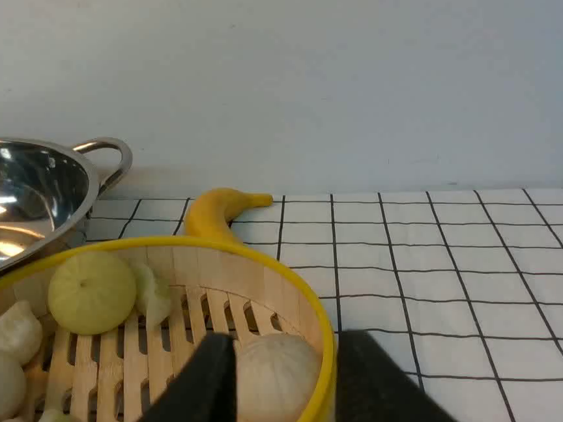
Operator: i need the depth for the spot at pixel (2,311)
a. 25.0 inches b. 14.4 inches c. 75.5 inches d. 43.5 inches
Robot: b
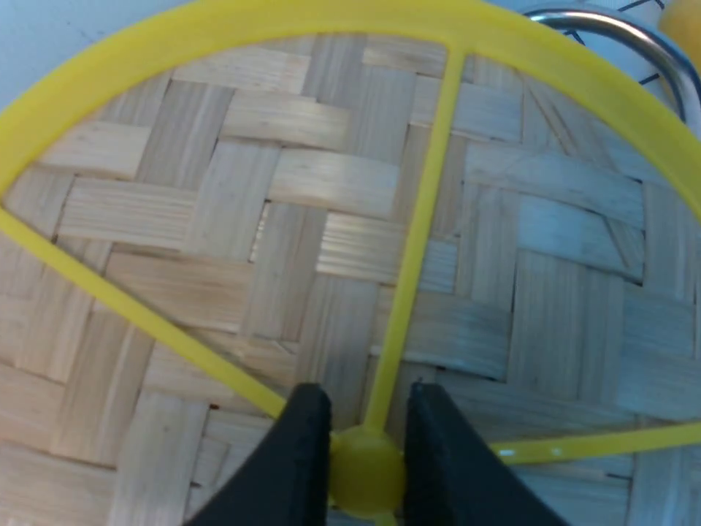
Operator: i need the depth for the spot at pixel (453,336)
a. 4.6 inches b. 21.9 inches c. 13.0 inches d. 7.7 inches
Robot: a
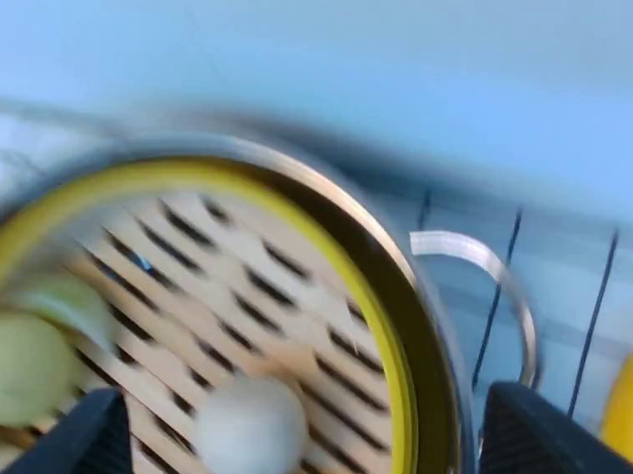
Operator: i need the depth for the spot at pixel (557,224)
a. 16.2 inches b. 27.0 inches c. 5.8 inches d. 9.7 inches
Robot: a
